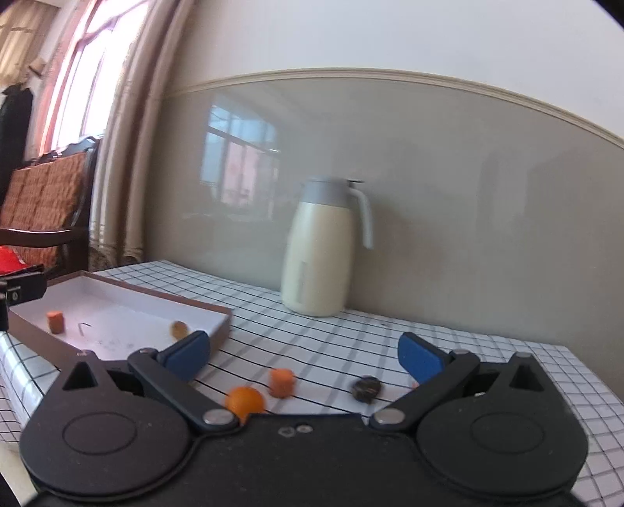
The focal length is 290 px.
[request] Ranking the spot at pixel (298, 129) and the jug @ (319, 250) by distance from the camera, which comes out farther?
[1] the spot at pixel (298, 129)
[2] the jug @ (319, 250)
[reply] 1
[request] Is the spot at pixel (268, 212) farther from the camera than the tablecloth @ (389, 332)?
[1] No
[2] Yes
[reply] 2
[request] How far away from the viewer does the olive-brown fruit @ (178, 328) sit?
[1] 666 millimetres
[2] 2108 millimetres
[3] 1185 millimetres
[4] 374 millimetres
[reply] 4
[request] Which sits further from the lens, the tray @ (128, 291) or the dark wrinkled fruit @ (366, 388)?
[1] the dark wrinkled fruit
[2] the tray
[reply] 2
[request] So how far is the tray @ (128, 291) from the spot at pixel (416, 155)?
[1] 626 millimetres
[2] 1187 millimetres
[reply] 1
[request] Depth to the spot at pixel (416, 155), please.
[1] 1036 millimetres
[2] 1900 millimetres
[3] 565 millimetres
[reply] 3
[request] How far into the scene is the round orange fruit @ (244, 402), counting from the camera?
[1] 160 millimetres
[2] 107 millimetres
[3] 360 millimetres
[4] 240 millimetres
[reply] 4
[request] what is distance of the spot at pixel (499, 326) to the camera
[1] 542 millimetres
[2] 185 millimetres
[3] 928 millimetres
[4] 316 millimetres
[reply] 1
